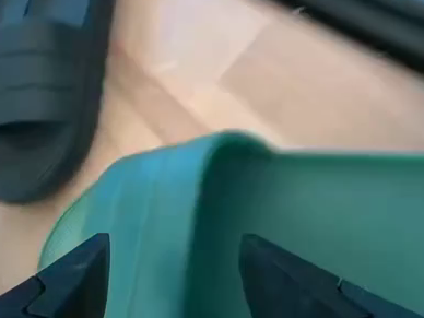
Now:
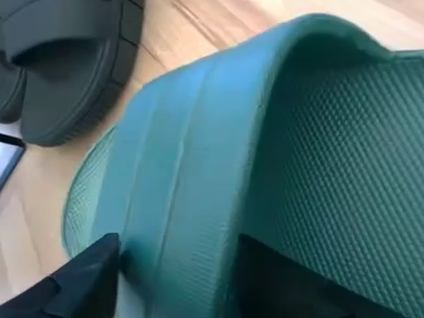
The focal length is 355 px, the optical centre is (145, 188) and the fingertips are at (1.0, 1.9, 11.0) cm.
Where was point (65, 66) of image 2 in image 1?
[32, 138]
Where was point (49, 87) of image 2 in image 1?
[18, 153]
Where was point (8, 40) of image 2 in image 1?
out of view
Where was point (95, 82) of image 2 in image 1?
[62, 154]
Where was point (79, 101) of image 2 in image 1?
[47, 167]
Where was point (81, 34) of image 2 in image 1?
[51, 119]
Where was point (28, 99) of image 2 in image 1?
out of view
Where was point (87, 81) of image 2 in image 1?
[55, 152]
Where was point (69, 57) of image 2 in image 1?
[36, 131]
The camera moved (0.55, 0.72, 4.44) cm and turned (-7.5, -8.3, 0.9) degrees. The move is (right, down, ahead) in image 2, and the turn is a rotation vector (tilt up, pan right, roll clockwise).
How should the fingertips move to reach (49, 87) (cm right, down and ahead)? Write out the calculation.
Match in image 1: (18, 153)
Lens distortion: small
With the camera's turn undone = (18, 153) rotated by (7.5, 8.3, -0.9) degrees = (71, 109)
Disparity in x = 71 - 49 = 22 px
Pixels from centre = 71 - 145 = -74 px
Depth = (focal length × move right - pixels from centre × move ahead) / disparity = (355 × 0.55 - (-74) × 4.44) / 22 = (195.25 - (-328.56)) / 22 = 523.81 / 22 = 23.8 cm
Right of the camera = (x - centre x) × depth / focal length = (49 - 145) × 23.8 / 355 = -6.4 cm
Down from the camera = (y - centre y) × depth / focal length = (87 - 188) × 23.8 / 355 = -6.8 cm
From the fingertips = (right, down, depth) - fingertips = (-6.4, -6.8, 23.8) - (1.0, 1.9, 11.0) = (-7.4, -8.7, 12.8) cm
Between the fingers? no
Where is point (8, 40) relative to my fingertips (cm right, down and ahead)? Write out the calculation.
Match in image 1: out of view, so can't triangulate
Depth by eye ≈ 22.8 cm
Right of the camera = (x - centre x) × depth / focal length = (8 - 145) × 22.8 / 355 = -8.8 cm
Down from the camera = (y - centre y) × depth / focal length = (40 - 188) × 22.8 / 355 = -9.5 cm
From the fingertips = (right, down, depth) - fingertips = (-8.8, -9.5, 22.8) - (1.0, 1.9, 11.0) = (-9.8, -11.4, 11.8) cm
Between the fingers? no
